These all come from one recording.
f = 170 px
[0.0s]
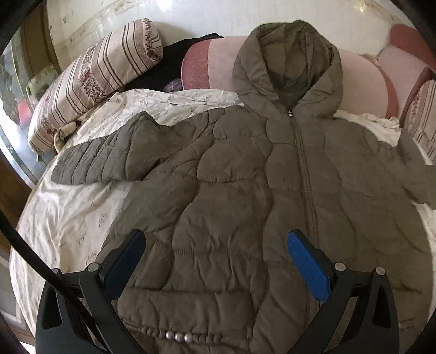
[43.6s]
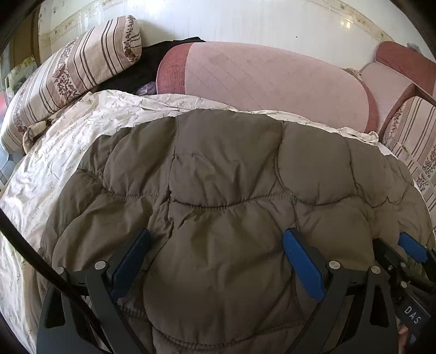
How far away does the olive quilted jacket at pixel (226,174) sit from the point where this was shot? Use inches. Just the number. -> 4.7
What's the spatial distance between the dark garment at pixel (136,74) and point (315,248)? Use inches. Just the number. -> 24.3
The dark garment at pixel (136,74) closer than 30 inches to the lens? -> yep
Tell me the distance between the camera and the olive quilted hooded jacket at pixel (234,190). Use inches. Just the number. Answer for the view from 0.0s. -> 8.3
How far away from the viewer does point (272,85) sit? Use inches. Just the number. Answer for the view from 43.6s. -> 14.9
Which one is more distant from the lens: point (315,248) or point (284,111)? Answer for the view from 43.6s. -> point (284,111)
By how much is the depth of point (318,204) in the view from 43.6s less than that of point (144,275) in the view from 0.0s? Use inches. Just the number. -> 1.4
